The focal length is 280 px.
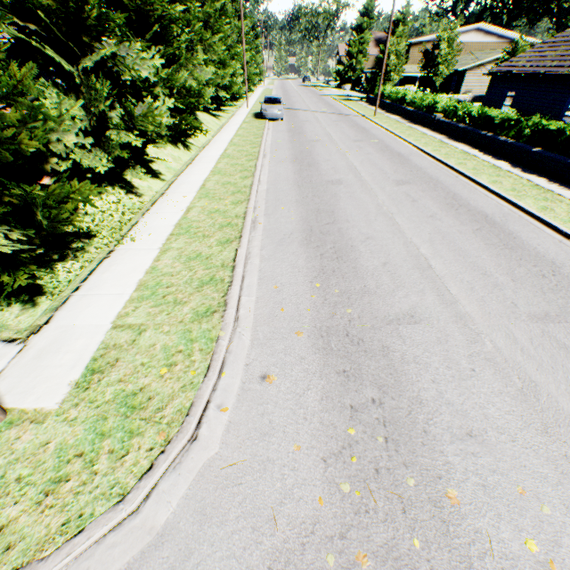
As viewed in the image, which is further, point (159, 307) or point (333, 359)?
point (159, 307)

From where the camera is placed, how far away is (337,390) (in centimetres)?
409

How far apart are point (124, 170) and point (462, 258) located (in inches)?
441

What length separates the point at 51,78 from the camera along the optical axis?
1961 cm

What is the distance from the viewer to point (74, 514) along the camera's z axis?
2.88 meters

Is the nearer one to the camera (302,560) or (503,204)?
(302,560)

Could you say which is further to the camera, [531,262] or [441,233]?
[441,233]

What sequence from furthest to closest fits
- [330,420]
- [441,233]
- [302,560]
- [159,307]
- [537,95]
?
[537,95] > [441,233] > [159,307] > [330,420] > [302,560]

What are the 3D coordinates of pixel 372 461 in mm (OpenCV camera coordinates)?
(1031, 2078, 3350)

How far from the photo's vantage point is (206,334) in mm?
4816

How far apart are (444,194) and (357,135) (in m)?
11.1

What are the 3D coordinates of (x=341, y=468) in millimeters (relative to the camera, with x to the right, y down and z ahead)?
(652, 2121, 3287)

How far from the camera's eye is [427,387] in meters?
4.14

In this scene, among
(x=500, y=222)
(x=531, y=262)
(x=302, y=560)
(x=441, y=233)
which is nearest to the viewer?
(x=302, y=560)

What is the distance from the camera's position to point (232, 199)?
9.72 meters

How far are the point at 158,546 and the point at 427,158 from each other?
672 inches

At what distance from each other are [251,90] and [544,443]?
4788 cm

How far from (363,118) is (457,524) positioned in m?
29.7

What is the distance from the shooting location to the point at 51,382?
4.09m

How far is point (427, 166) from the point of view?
13367 millimetres

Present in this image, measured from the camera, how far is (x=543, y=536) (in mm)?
2822

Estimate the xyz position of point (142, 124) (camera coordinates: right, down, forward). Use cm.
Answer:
(-430, -483, 857)

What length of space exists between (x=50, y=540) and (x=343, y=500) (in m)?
2.89
